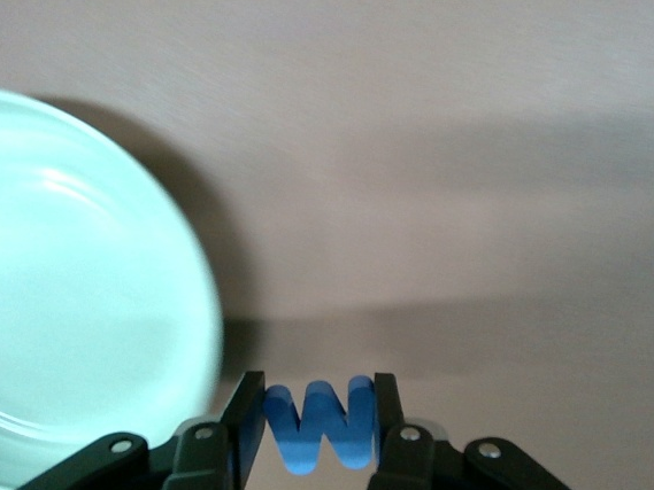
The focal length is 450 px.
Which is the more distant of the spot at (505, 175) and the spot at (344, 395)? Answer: The spot at (344, 395)
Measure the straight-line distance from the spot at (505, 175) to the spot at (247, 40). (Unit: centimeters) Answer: 12.8 centimetres
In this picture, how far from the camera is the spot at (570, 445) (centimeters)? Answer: 22.8 centimetres
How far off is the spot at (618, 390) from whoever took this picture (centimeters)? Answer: 21.8 centimetres
